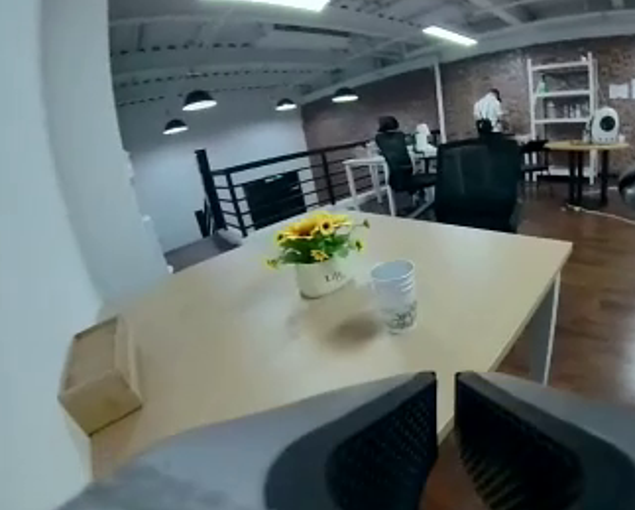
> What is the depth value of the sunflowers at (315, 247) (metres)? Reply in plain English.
0.6 meters.
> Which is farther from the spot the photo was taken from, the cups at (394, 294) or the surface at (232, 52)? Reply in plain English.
Looks like the surface at (232, 52).
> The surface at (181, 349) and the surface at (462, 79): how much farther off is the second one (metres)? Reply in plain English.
Roughly 3.4 meters farther from the camera.
